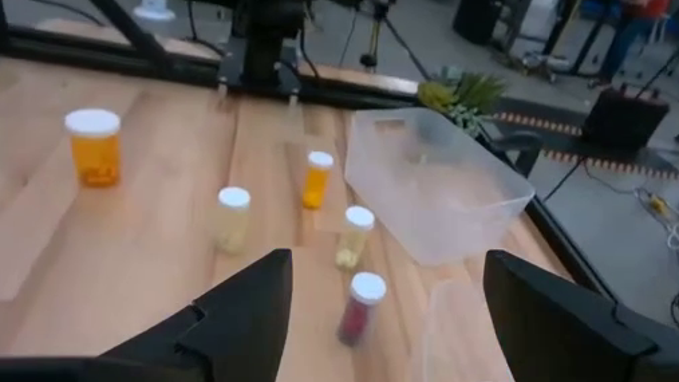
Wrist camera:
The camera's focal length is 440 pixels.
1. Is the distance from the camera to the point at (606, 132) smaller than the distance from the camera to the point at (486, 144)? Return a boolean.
False
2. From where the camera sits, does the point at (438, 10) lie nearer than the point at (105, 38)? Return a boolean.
False
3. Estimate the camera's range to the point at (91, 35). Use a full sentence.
Relative to the camera, the point at (91, 35) sits at a depth of 27.2 inches.
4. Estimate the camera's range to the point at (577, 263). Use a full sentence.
From where the picture was taken, the point at (577, 263) is about 18.9 inches away.
